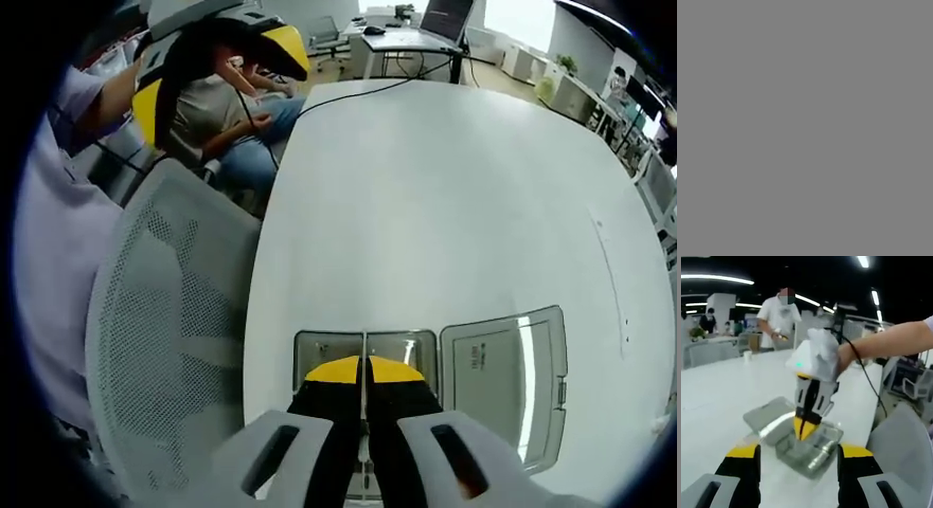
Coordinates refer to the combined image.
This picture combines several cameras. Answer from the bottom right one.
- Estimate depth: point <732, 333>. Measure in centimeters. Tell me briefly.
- Point <732, 333> appears at a camera distance of 345 centimeters.
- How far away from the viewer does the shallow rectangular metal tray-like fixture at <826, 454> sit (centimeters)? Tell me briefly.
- From the lens, the shallow rectangular metal tray-like fixture at <826, 454> is about 28 centimeters away.
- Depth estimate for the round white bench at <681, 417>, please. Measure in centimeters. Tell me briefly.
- The round white bench at <681, 417> sits 33 centimeters from the camera.
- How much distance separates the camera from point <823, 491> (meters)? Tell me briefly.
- Point <823, 491> sits 0.23 meters from the camera.
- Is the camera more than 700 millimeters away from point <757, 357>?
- yes
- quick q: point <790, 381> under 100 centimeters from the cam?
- yes
